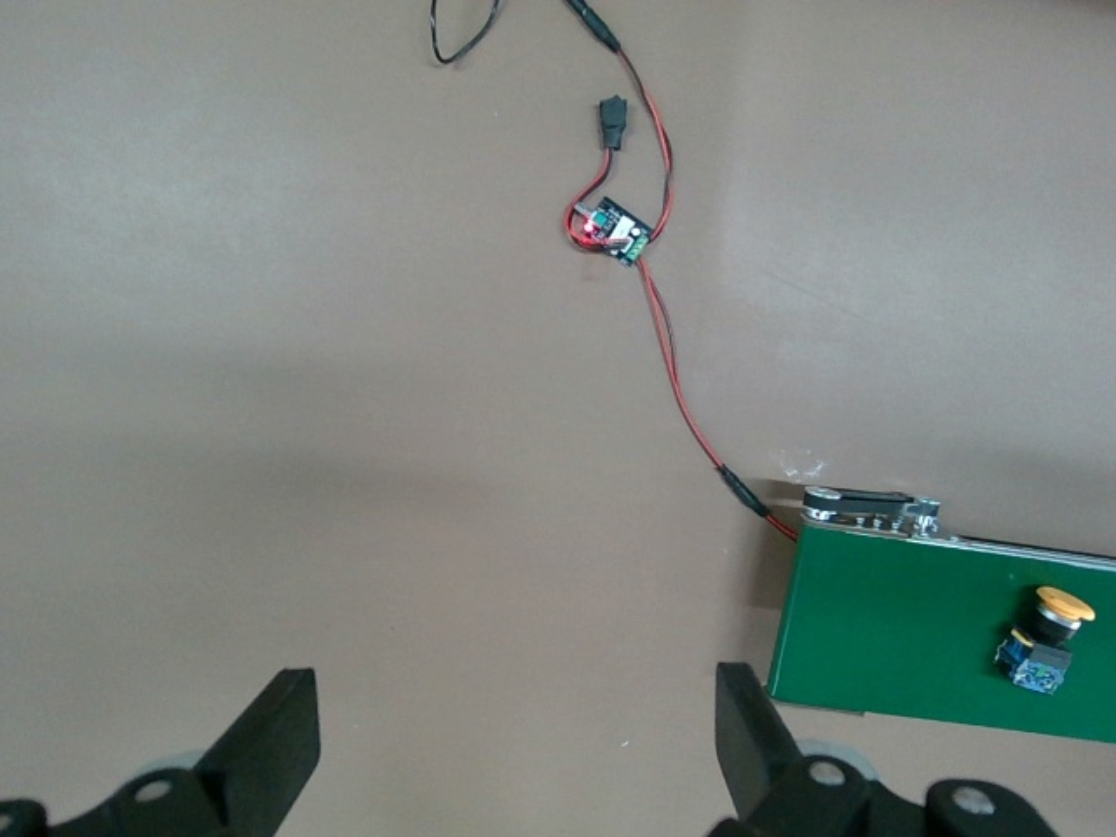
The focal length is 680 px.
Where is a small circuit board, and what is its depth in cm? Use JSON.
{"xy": [614, 225], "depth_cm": 53.8}
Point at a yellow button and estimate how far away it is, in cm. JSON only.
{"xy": [1068, 605], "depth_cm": 51.8}
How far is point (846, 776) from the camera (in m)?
0.103
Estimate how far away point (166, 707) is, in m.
0.620
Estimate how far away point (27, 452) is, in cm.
57.6
